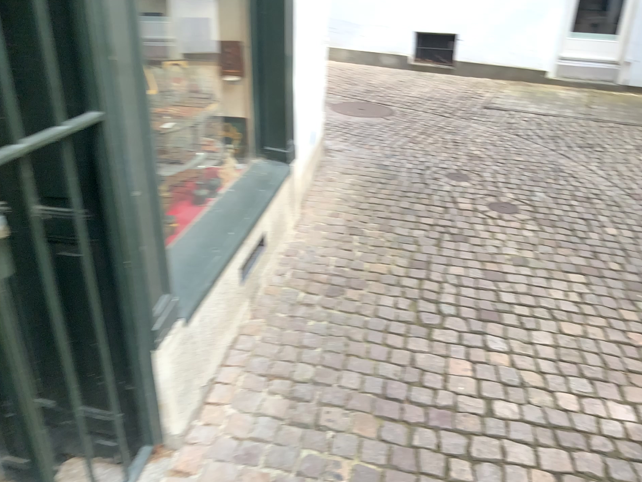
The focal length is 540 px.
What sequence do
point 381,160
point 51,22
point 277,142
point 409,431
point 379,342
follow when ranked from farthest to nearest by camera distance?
point 381,160, point 277,142, point 379,342, point 409,431, point 51,22

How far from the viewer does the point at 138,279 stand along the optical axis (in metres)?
1.44

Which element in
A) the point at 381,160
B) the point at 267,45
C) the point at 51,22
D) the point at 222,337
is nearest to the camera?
the point at 51,22

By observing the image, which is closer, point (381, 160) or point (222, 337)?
point (222, 337)

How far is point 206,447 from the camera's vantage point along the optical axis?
174 cm

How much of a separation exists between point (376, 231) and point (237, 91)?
1.15 metres

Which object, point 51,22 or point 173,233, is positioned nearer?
point 51,22

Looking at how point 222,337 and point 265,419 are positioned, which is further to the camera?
point 222,337

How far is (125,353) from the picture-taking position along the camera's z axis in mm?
1577

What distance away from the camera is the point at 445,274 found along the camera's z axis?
287 cm

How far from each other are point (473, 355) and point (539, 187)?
7.59 feet

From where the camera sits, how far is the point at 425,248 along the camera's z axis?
123 inches

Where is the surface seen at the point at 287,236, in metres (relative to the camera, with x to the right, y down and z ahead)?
(-0.19, -0.03, 3.14)

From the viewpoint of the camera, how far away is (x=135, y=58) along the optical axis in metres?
1.33

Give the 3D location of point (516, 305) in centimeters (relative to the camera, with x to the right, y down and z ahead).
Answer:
(95, 31, 264)

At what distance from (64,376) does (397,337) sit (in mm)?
1309

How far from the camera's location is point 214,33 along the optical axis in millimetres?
2816

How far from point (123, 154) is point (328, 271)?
164 centimetres

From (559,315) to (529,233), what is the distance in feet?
2.98

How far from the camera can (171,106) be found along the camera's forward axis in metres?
2.60

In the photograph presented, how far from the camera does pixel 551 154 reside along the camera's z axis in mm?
4972

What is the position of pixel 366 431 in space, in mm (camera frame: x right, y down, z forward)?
(156, 652, 1854)

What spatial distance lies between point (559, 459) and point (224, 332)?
1.27 meters
